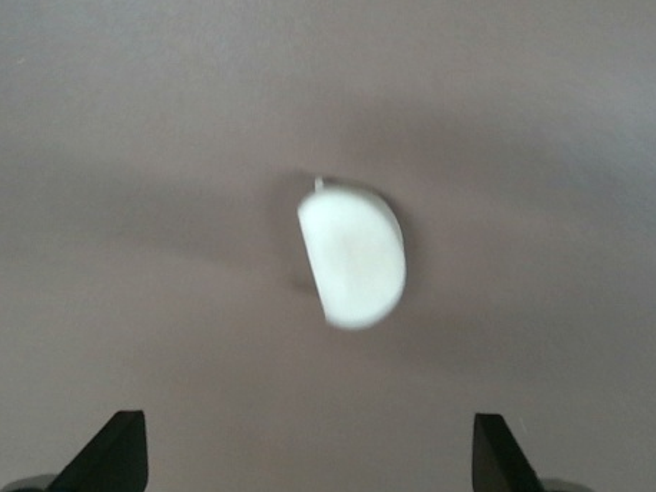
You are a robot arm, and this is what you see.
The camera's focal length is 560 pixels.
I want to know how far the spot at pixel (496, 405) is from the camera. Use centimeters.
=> Roughly 29.4 centimeters
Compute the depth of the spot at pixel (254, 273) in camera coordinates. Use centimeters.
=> Roughly 27.8 centimeters
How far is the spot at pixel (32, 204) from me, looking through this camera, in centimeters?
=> Roughly 27.3 centimeters
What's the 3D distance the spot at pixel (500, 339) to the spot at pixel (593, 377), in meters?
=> Roughly 0.055 meters
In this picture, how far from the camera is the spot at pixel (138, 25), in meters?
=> Roughly 0.246 meters
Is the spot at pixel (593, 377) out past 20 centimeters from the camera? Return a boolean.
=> True
